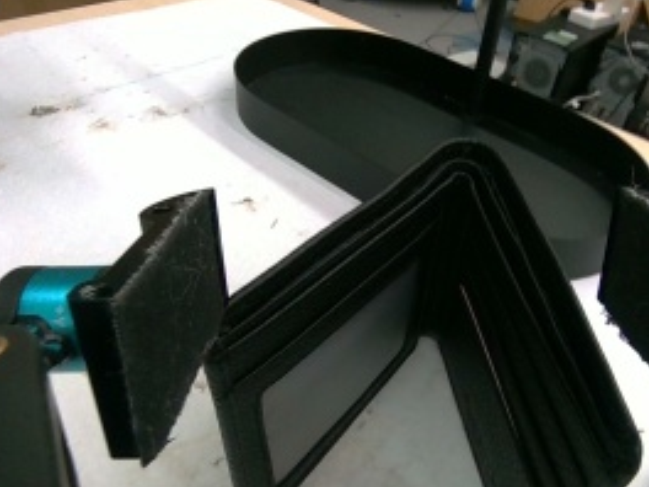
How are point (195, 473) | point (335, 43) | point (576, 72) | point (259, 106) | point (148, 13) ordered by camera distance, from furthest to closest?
point (576, 72) → point (148, 13) → point (335, 43) → point (259, 106) → point (195, 473)

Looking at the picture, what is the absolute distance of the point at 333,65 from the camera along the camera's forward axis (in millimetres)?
451

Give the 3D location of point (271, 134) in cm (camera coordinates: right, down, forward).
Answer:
(-3.3, -7.0, 34.6)

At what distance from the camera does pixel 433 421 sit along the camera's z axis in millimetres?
205

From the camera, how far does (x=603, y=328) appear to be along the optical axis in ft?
0.81

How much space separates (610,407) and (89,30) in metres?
0.51

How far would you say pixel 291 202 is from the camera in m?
0.31

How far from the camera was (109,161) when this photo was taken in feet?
1.09

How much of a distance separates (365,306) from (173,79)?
1.027 feet

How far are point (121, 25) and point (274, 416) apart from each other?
0.46m

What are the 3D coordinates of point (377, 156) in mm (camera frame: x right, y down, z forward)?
(35, -57, 351)

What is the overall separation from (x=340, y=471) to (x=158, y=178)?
0.20 metres

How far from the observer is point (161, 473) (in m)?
0.19

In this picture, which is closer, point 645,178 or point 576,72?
point 645,178

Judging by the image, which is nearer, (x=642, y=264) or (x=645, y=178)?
(x=642, y=264)

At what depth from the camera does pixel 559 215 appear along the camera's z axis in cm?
31.0

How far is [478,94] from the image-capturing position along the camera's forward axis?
38.3 cm

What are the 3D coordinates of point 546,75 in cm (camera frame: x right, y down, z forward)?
(62.5, -47.4, 145.5)

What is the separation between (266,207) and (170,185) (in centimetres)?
5.8

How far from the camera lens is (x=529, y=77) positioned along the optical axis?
149.4 cm

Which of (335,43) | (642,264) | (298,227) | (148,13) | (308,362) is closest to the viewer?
(642,264)

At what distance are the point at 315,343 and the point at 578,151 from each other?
0.27 meters

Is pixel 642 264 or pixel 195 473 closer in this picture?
pixel 642 264
